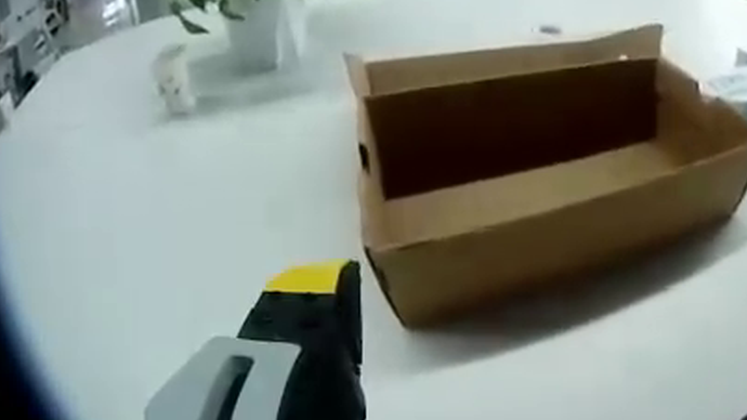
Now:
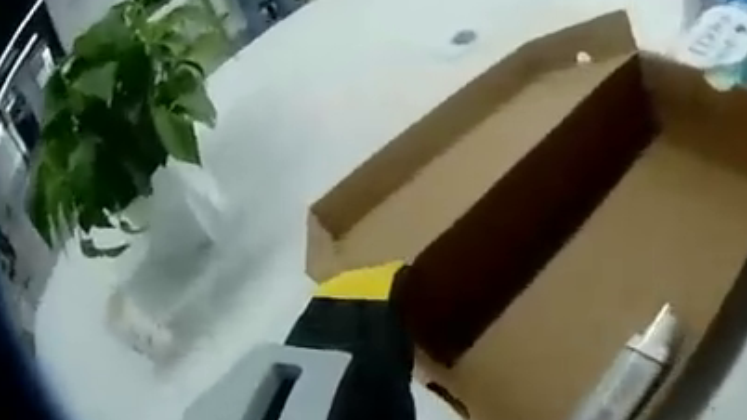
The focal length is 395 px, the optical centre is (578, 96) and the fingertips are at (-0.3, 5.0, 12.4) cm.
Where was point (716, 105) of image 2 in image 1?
[700, 116]
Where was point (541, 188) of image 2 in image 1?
[530, 110]
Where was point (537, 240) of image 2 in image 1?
[509, 153]
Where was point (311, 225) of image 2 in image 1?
[358, 70]
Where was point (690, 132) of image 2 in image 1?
[672, 139]
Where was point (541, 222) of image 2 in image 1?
[519, 139]
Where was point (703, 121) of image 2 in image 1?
[688, 131]
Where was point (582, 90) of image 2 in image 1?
[593, 62]
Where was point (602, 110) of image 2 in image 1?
[600, 87]
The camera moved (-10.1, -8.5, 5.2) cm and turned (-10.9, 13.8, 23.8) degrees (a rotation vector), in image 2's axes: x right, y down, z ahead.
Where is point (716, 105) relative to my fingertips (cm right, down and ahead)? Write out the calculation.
Match in image 1: (700, 116)
Lens distortion: small
With the camera's turn undone = (700, 116) rotated by (10.9, -13.8, -23.8) degrees = (587, 12)
Disparity in x = 587 - 716 = -129 px
Pixels from centre = 587 - 578 = 9 px
Depth = (focal length * move right - pixels from centre * move ahead) / disparity = (395 * (-10.1) - 9 * 5.2) / (-129) = (-3989.5 - 46.8) / (-129) = -4036.3 / (-129) = 31.3 cm
Right of the camera: about 11.4 cm
Down from the camera: about 0.7 cm
Offset = (right, down, depth) - fingertips = (11.4, 0.7, 31.3) - (-0.3, 5.0, 12.4) = (11.7, -4.3, 18.9) cm
If I closed now, would that point be between the fingertips? no
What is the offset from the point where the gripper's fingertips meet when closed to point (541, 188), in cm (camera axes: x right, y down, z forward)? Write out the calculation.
Match in image 1: (530, 110)
Lens distortion: small
With the camera's turn undone = (530, 110) rotated by (10.9, -13.8, -23.8) degrees = (425, 75)
Disparity in x = 425 - 541 = -116 px
Pixels from centre = 425 - 578 = -153 px
Depth = (focal length * move right - pixels from centre * move ahead) / disparity = (395 * (-10.1) - (-153) * 5.2) / (-116) = (-3989.5 - (-795.6)) / (-116) = -3193.9 / (-116) = 27.5 cm
Right of the camera: about -2.7 cm
Down from the camera: about 6.6 cm
Offset = (right, down, depth) - fingertips = (-2.7, 6.6, 27.5) - (-0.3, 5.0, 12.4) = (-2.4, 1.6, 15.1) cm
If I closed now, would that point be between the fingertips? no
